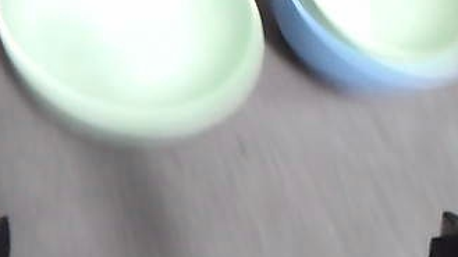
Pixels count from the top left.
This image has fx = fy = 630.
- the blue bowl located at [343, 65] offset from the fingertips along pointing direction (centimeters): 23.8
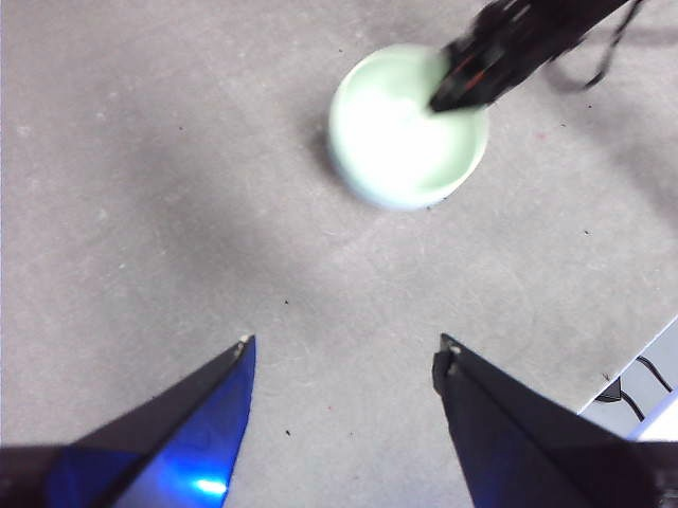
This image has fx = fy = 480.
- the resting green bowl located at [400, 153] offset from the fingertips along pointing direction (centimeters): 37.6
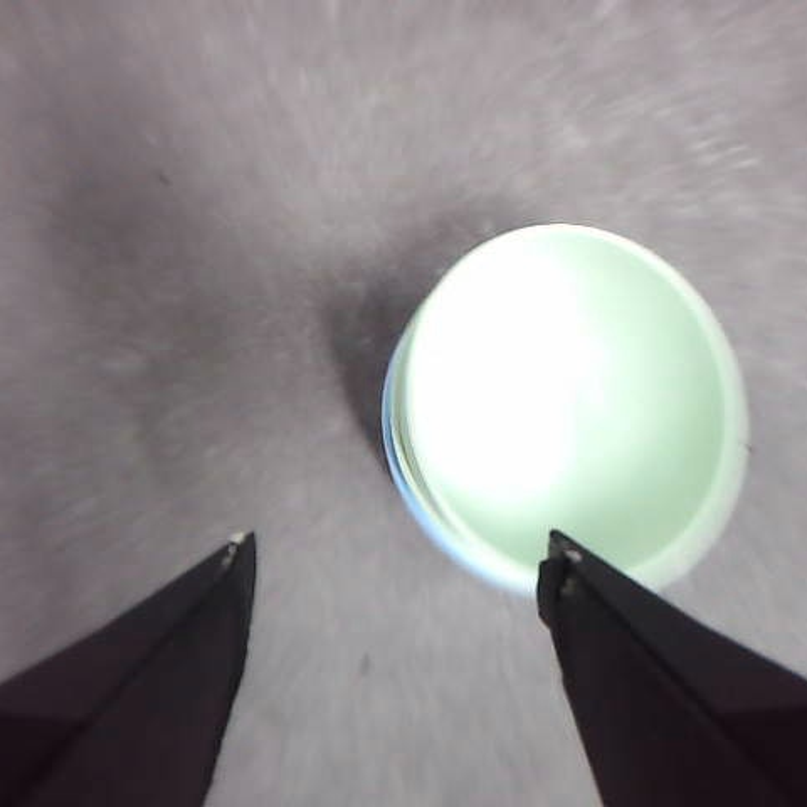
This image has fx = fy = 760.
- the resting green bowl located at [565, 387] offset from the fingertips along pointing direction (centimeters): 22.5
